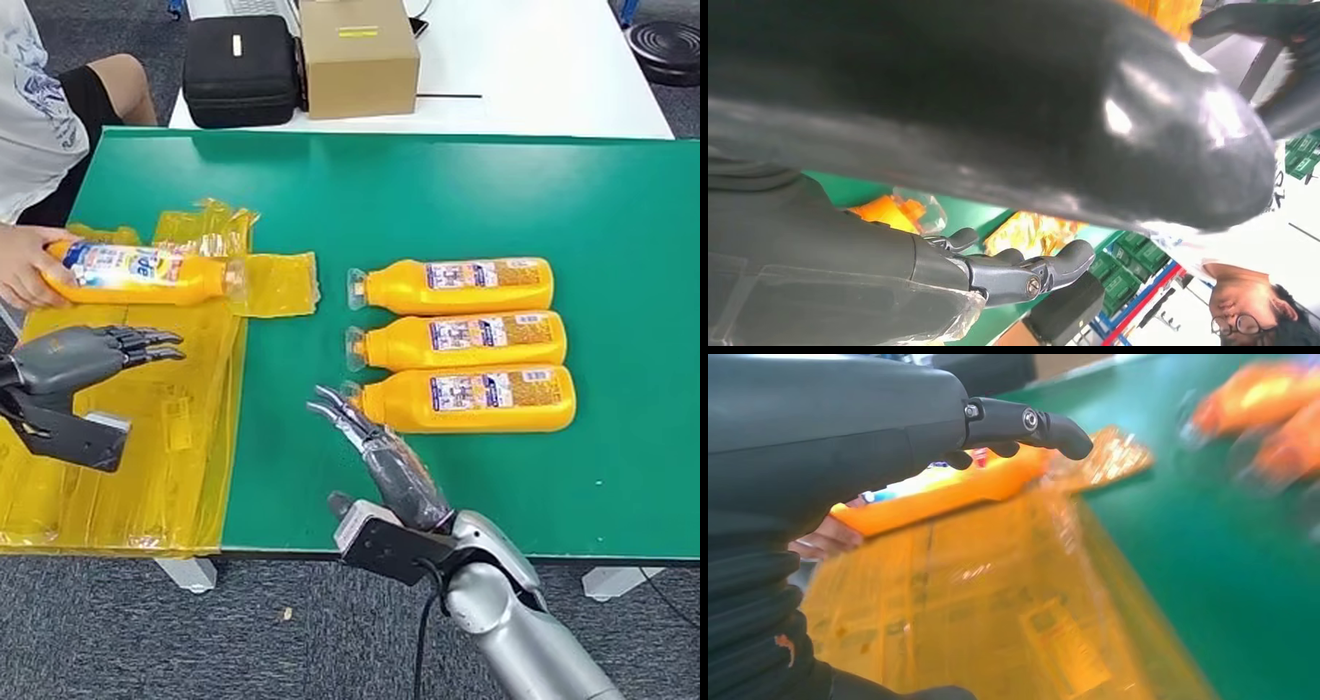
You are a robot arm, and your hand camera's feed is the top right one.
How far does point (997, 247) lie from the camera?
482 mm

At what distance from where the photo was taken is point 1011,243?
503mm
